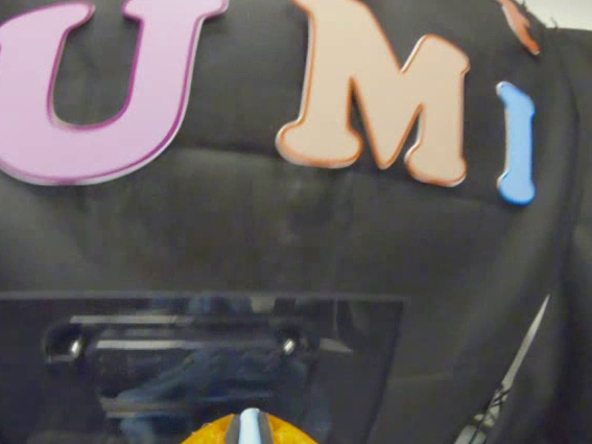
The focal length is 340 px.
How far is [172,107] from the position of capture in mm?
347

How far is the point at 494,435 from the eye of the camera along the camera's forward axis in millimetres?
717

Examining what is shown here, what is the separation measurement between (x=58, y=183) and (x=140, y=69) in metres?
0.174

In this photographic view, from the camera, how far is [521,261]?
591mm

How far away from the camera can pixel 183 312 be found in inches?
7.43

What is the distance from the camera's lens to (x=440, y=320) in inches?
20.80

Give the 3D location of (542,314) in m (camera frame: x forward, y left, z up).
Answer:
(0.713, -0.673, -0.236)

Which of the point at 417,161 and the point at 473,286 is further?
the point at 473,286

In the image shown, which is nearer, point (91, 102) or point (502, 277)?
point (91, 102)

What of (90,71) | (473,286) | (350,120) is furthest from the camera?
(473,286)

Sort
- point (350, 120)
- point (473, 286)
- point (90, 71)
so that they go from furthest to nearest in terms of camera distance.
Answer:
1. point (473, 286)
2. point (350, 120)
3. point (90, 71)

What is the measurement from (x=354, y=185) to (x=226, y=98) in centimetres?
19.7

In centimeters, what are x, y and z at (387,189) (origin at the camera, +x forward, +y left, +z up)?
(45.0, -12.3, 5.3)

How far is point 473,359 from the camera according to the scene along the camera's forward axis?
0.595 meters

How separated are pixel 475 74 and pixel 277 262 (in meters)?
0.501

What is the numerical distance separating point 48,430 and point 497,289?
0.721 m

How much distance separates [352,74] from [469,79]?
0.238m

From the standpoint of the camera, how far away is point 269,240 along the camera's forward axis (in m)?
0.407

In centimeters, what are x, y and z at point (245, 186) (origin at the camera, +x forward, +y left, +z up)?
(38.8, 5.6, 4.8)

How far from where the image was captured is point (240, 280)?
40.3cm

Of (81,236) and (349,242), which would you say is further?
(349,242)

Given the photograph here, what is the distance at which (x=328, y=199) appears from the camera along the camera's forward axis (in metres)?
0.423

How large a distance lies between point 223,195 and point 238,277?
0.113m
